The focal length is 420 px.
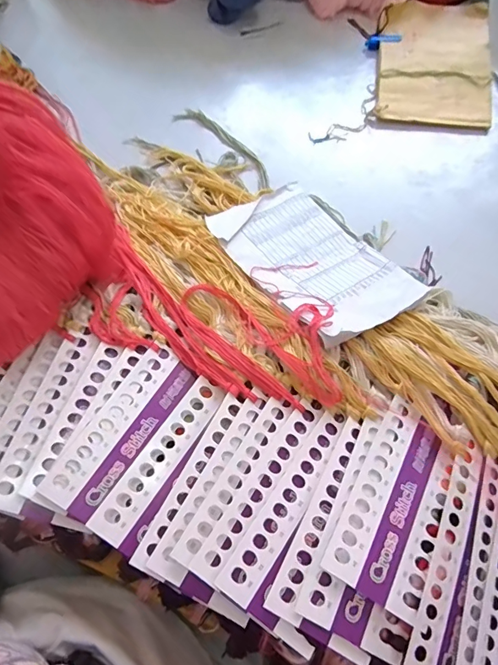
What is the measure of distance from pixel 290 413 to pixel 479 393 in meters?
0.164

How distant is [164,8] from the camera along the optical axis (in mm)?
685

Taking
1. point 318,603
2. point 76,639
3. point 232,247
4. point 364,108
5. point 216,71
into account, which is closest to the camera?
point 318,603

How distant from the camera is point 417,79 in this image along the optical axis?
59.7cm

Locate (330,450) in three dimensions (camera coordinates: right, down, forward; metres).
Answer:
(0.067, 0.098, 0.343)

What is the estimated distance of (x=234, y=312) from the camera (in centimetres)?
40.1

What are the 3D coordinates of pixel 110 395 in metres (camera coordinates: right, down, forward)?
(-0.119, 0.055, 0.364)

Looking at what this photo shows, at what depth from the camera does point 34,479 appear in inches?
12.82

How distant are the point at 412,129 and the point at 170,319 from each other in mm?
420

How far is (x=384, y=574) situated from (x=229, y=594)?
0.113 meters

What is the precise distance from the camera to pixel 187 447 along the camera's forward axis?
34.0 centimetres

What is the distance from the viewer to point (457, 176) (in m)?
0.532

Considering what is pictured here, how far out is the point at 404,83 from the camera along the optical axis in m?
0.594

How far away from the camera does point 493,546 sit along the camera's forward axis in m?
0.316

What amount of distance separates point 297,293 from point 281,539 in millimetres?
219

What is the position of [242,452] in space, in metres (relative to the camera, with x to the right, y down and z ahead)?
(-0.005, 0.097, 0.333)

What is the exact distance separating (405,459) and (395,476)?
0.019 metres

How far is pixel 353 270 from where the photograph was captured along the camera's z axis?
448 mm

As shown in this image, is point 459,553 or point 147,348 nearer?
point 459,553

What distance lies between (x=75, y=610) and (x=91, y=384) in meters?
0.191

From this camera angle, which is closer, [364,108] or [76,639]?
[76,639]

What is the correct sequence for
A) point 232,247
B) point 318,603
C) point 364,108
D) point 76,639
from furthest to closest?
point 364,108, point 232,247, point 76,639, point 318,603

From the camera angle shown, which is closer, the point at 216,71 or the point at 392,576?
the point at 392,576
